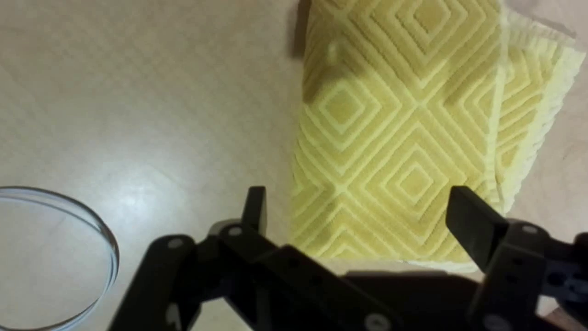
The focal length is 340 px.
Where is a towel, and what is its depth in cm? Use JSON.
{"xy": [438, 82], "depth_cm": 23.4}
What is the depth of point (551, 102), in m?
0.251
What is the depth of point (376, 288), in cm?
9.0
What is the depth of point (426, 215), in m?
0.264
